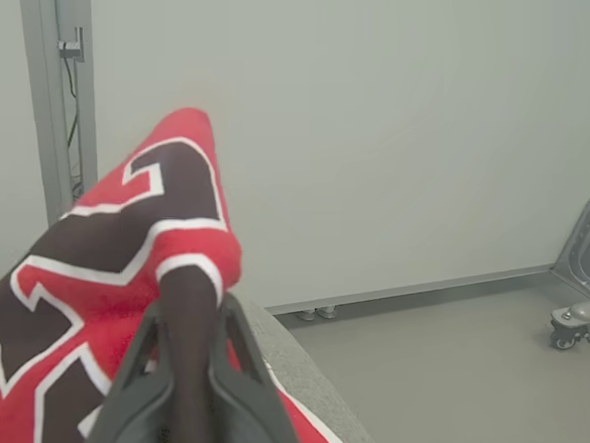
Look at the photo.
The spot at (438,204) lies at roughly 87 cm from the camera.
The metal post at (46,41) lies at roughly 49 cm from the camera.
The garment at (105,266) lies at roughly 10 cm from the camera.
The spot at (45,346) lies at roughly 10 cm from the camera.
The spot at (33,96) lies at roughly 51 cm from the camera.
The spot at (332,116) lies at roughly 70 cm from the camera.
